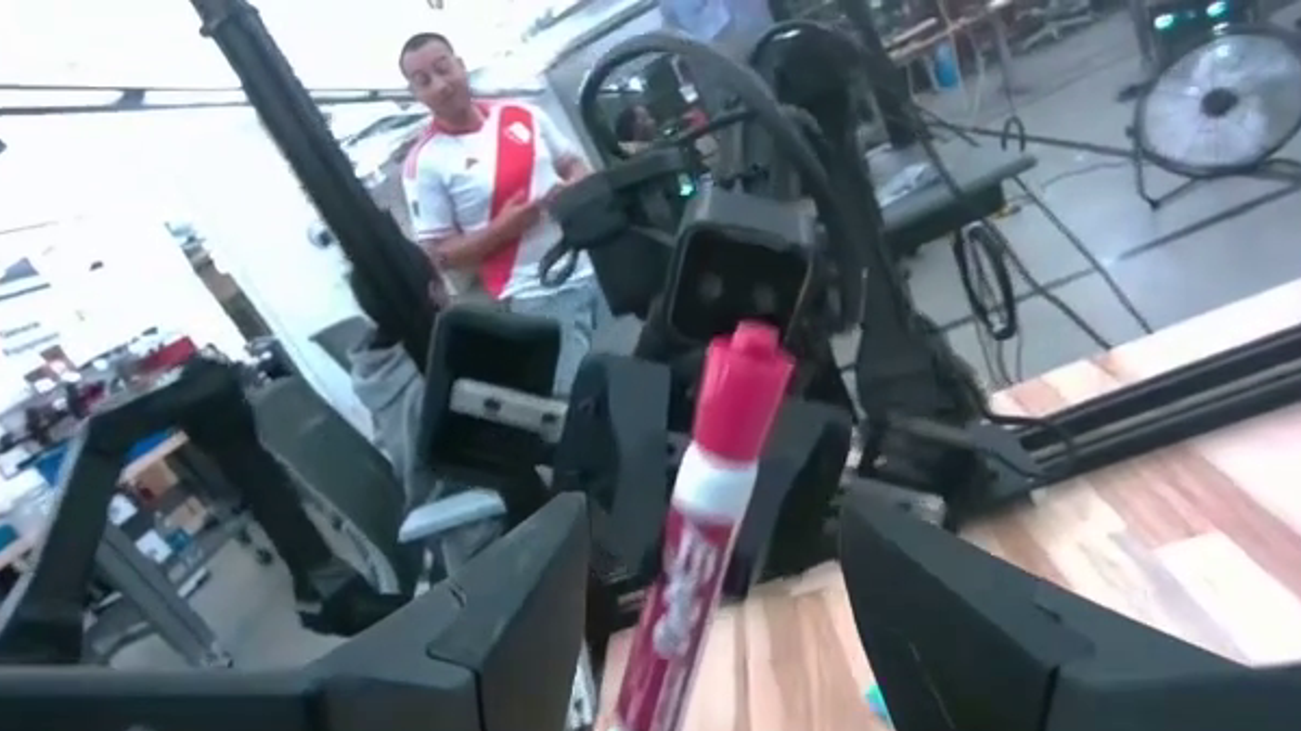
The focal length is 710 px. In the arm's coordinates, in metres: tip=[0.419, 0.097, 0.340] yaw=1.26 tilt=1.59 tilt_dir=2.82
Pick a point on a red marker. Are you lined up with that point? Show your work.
Red marker: at (746, 372)
Spot straight below the gripper: below the picture
Offset right in the picture ~ 0.013 m
Offset up in the picture ~ 0.047 m
Picture right, in the arm's axes = (cos(yaw), sin(yaw)) = (cos(1.26), sin(1.26)) = (0.306, 0.952)
Picture up, in the arm's axes = (-sin(yaw), cos(yaw)) = (-0.952, 0.306)
Move = offset right * picture right + offset up * picture up = 0.013 * (0.306, 0.952) + 0.047 * (-0.952, 0.306) = (-0.041, 0.027) m
Goal = tip + move = (0.419, 0.097) + (-0.041, 0.027) = (0.378, 0.124) m
Distance to move = sqrt((-0.041)**2 + 0.027**2) = 0.049 m
Lined up (within 0.02 m)? 0.049 >= 0.02, so no
